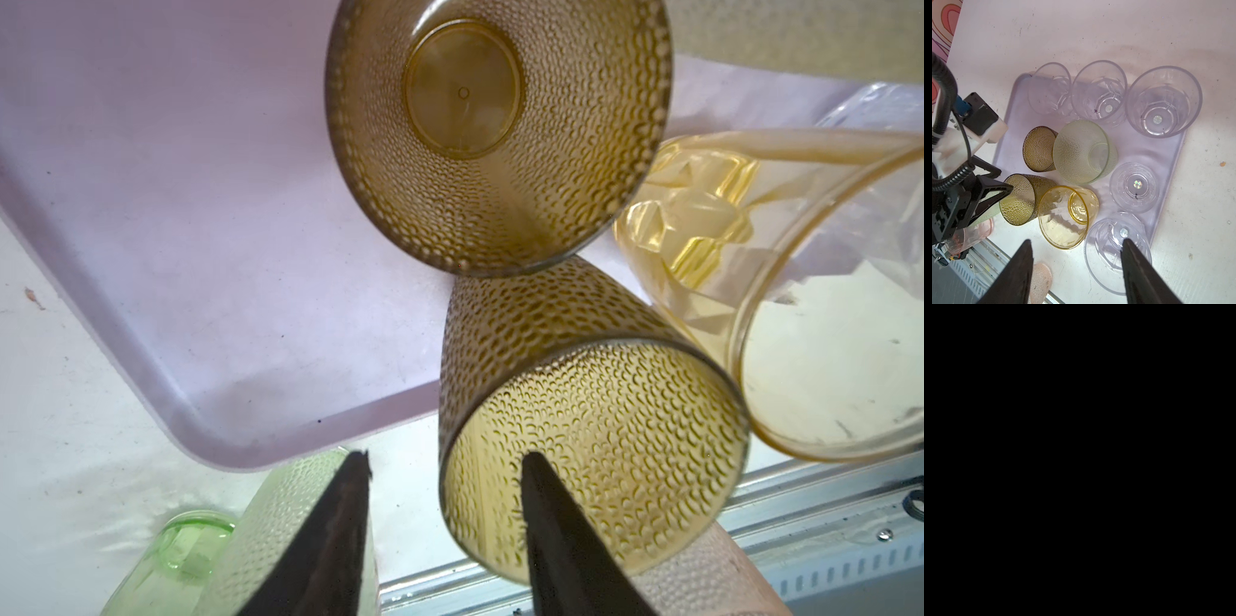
Moving forward 6.9 cm along where it's aimed, does the hand stay short of the pale lilac tray at (126, 157)?
Yes.

Left or right: where is the pale lilac tray at (126, 157) relative to the jaws?
Left.

How far above or below the gripper's pointing line does the pale lilac tray at (126, 157) sit in the in-hand camera in centimetres?
Up by 4.8 cm.

